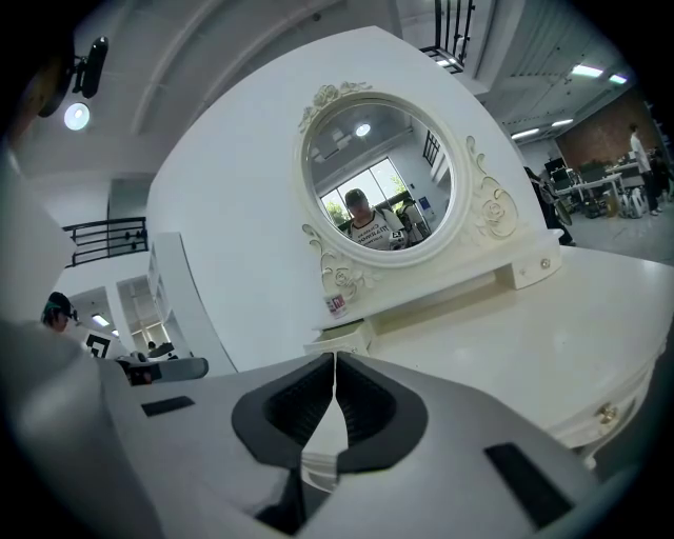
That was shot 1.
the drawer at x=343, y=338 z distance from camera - 362 millimetres
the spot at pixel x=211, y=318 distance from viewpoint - 1074 millimetres
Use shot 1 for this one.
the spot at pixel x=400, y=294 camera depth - 422 millimetres
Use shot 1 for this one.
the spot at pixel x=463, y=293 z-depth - 368 millimetres
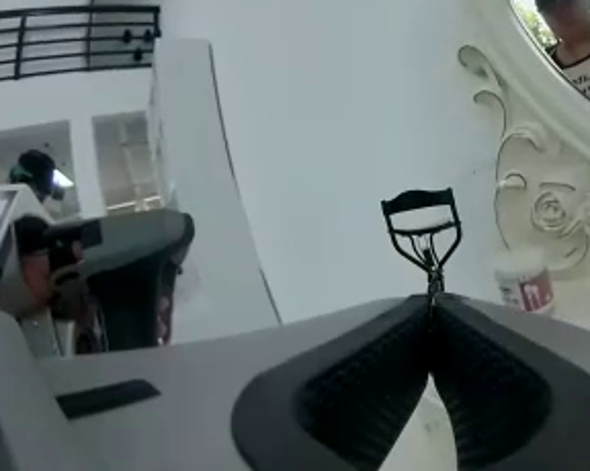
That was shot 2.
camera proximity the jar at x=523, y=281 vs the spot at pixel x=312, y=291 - the jar at x=523, y=281
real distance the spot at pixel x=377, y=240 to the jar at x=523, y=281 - 419 millimetres
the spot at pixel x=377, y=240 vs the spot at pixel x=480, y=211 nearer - the spot at pixel x=480, y=211
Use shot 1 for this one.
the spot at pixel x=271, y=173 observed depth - 605 millimetres
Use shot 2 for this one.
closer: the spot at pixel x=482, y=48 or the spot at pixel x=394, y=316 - the spot at pixel x=394, y=316
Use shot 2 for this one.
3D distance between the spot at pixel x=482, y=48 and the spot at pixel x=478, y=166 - 178 millimetres
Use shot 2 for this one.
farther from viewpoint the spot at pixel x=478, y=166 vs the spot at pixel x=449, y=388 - the spot at pixel x=478, y=166
